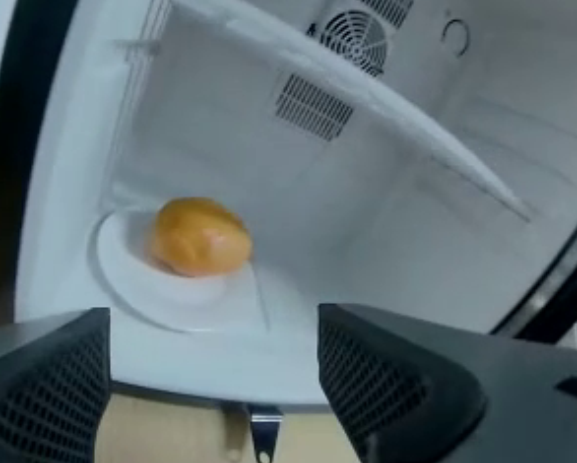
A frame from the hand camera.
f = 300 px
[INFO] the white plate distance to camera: 23 cm.
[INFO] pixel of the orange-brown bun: (199, 237)
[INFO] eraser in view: No.
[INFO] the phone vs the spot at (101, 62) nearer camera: Can't see any phone.
